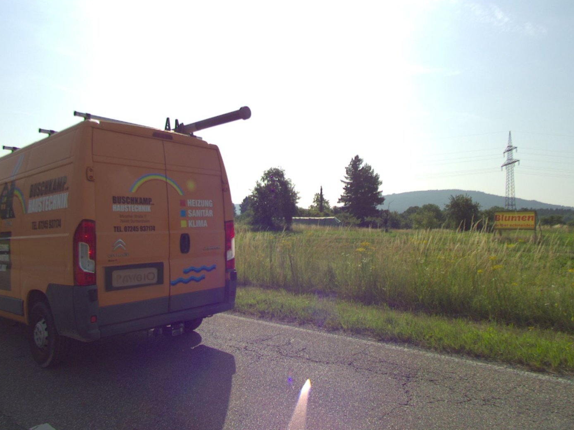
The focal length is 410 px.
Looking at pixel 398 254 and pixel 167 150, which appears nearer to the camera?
pixel 167 150

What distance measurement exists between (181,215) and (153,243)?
0.31 meters

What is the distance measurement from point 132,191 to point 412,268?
17.0ft

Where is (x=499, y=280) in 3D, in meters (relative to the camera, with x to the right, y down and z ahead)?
(3.26, 0.97, 6.43)

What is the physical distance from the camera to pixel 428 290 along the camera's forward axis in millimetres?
7140

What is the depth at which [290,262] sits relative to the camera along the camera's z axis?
4.44 m

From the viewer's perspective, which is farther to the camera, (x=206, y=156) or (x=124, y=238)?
(x=206, y=156)

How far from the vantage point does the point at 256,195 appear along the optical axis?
4066mm

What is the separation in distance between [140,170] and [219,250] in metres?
0.97

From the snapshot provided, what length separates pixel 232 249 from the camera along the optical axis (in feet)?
12.3

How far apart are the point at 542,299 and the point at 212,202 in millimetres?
4998

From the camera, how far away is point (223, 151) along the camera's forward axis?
12.4ft

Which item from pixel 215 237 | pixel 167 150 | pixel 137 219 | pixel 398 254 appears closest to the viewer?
pixel 137 219

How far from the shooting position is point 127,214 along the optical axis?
124 inches

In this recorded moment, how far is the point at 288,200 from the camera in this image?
14.7 ft

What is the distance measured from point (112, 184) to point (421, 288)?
18.3 feet

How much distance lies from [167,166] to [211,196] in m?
0.48

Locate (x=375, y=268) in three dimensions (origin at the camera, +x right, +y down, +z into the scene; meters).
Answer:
(1.59, 0.93, 7.49)

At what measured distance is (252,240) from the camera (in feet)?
12.9

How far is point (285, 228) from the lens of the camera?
173 inches

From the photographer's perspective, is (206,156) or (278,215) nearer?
(206,156)

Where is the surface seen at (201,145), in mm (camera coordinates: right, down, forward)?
(-749, -594, 3587)

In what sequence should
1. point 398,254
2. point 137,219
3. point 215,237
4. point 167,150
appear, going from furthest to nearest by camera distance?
point 398,254 → point 215,237 → point 167,150 → point 137,219
